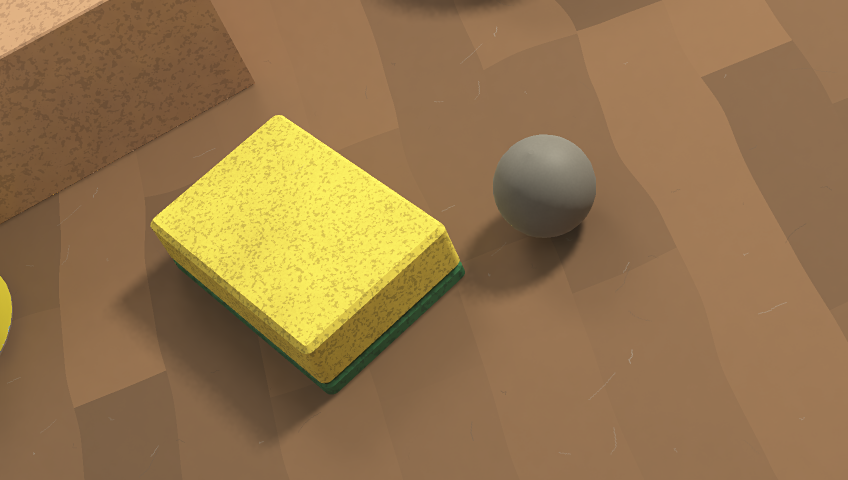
Q: Which object lies further away from the lens, the ball seen at [544, 186] or the point at [54, 249]?
A: the point at [54, 249]
Q: Relative to the camera, is the point at [227, 192] nearer than the point at [736, 373]? (Y/N)
A: N
Q: What's the camera depth reading for the sponge seen at [309, 251]? A rough figure will do. Write numbers in words.
A: fifty-six centimetres
